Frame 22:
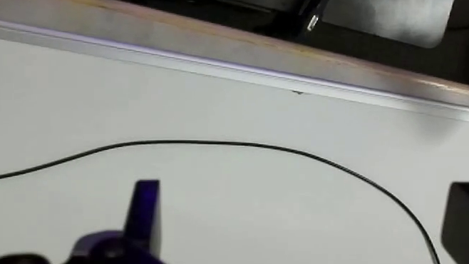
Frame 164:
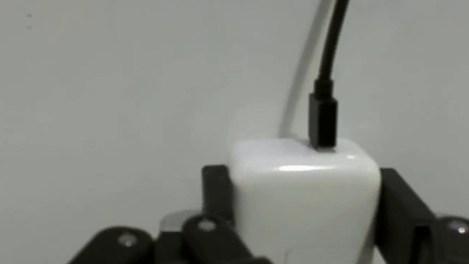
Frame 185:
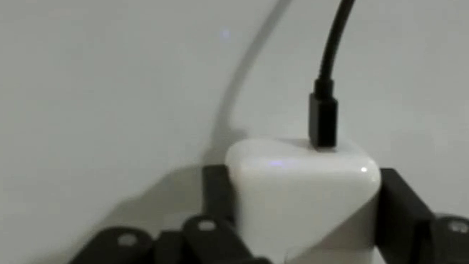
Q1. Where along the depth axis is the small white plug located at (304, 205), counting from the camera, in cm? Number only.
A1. 15.0

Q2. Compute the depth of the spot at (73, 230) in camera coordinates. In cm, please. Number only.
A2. 21.1

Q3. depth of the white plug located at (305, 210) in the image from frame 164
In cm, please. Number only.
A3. 15.9

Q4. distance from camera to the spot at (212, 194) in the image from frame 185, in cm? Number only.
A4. 14.5

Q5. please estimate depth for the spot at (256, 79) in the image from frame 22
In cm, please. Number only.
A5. 60.1

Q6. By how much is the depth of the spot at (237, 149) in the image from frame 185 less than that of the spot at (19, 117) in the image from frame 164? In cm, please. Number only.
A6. 2.6

